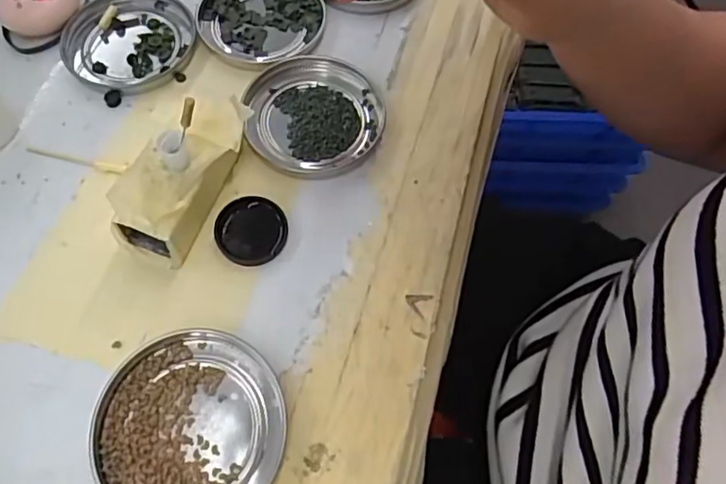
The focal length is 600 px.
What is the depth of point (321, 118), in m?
0.332
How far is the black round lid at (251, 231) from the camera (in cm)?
30.0
